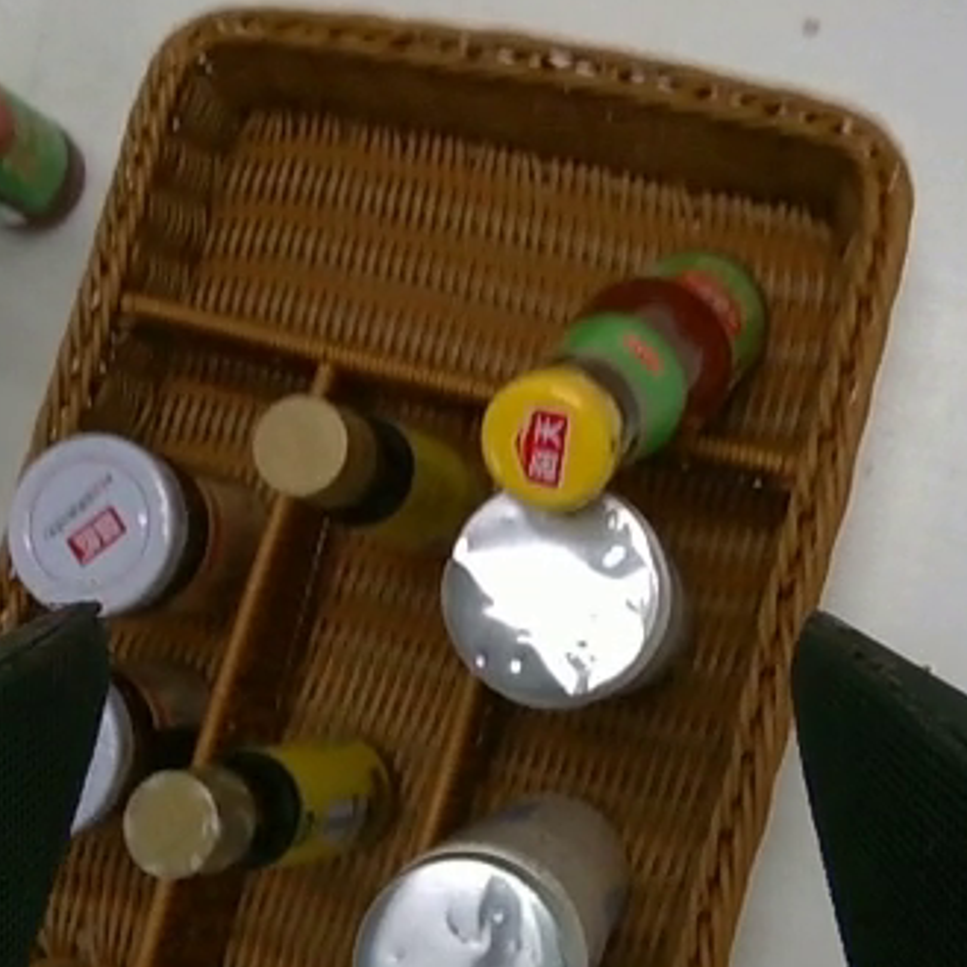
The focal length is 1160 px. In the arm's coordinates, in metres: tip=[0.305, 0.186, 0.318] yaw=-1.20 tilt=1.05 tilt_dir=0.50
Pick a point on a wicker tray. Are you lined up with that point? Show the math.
Wicker tray: pixel (365, 210)
Where the gripper would land if lowered vertically: (593, 655)
Error right in the image ≈ -0.113 m
Error up in the image ≈ 0.186 m
Image right, in the arm's axes = (cos(yaw), sin(yaw)) = (cos(-1.20), sin(-1.20)) = (0.362, -0.932)
Image up, in the arm's axes = (-sin(yaw), cos(yaw)) = (0.932, 0.362)
Move = error right × image right + error up × image up = -0.113 × (0.362, -0.932) + 0.186 × (0.932, 0.362) = (0.132, 0.173) m
Goal = tip + move = (0.305, 0.186) + (0.132, 0.173) = (0.437, 0.359) m
Length of the move = √(0.132² + 0.173²) = 0.218 m
Lined up (within 0.02 m)? 0.218 ≥ 0.02, so no
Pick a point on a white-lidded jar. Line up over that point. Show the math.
White-lidded jar: pixel (119, 530)
Where the gripper would land if lowered vertically: (593, 655)
Error right in the image ≈ -0.164 m
Error up in the image ≈ 0.041 m
Image right, in the arm's axes = (cos(yaw), sin(yaw)) = (cos(-1.20), sin(-1.20)) = (0.362, -0.932)
Image up, in the arm's axes = (-sin(yaw), cos(yaw)) = (0.932, 0.362)
Move = error right × image right + error up × image up = -0.164 × (0.362, -0.932) + 0.041 × (0.932, 0.362) = (-0.021, 0.168) m
Goal = tip + move = (0.305, 0.186) + (-0.021, 0.168) = (0.284, 0.354) m
Length of the move = √((-0.021)² + 0.168²) = 0.169 m
Lined up before moving (within 0.02 m)? 0.169 ≥ 0.02, so no
